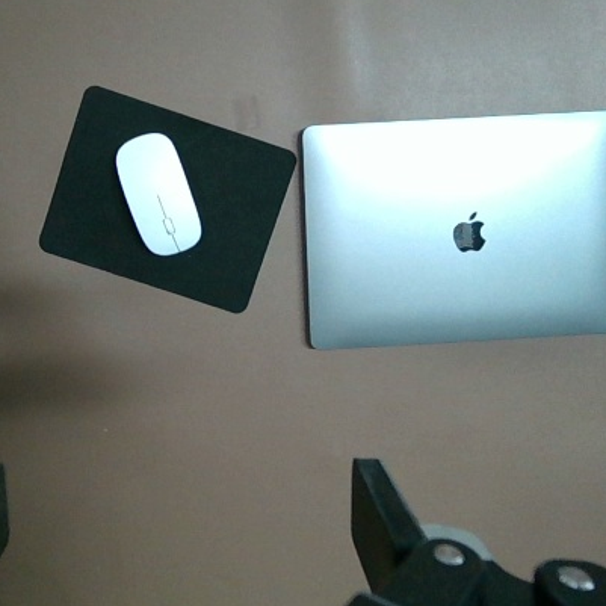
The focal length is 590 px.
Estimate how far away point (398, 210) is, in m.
0.54
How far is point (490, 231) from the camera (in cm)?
54.7
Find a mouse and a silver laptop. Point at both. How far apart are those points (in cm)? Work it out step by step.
Mouse: pixel (151, 177), depth ≈ 52.5 cm
Silver laptop: pixel (458, 230), depth ≈ 54.7 cm
Gap across the image ≈ 28.8 cm
Depth gap = 54.7 − 52.5 = 2.2 cm
Total distance = √(gap across the image² + depth gap²) = √(28.8² + 2.2²) = 28.9 cm
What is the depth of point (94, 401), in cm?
57.1
